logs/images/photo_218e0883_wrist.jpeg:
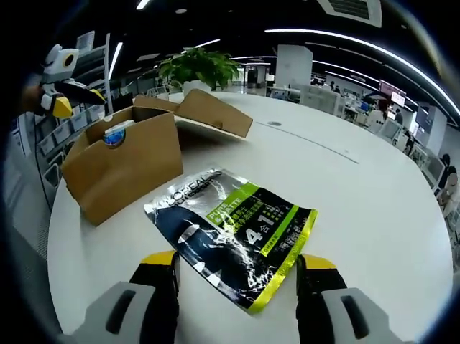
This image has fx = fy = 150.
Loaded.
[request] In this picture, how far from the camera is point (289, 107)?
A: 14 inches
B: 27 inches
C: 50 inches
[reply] B
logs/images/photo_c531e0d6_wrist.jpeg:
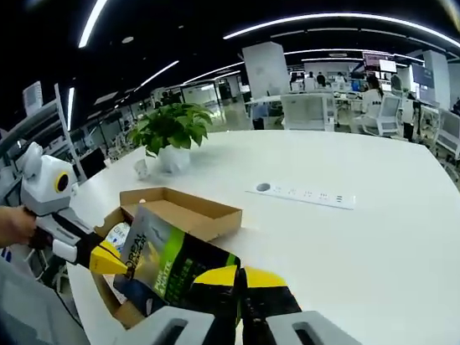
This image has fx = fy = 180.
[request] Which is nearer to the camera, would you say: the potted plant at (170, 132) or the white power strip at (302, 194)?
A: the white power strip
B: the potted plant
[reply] A
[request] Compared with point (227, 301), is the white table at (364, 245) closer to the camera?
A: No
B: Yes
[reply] A
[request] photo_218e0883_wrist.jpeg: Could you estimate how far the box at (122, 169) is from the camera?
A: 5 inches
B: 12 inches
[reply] A
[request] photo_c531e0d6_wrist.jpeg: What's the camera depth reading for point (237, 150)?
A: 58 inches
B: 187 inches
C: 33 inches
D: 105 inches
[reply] C
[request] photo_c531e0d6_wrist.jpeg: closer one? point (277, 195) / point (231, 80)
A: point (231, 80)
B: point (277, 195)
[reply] B
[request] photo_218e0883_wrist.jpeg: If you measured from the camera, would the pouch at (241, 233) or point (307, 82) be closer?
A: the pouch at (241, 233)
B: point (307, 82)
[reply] A
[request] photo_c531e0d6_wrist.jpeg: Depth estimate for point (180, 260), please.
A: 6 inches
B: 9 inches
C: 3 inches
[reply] A
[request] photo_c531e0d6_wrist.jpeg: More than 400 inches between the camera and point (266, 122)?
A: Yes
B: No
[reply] B
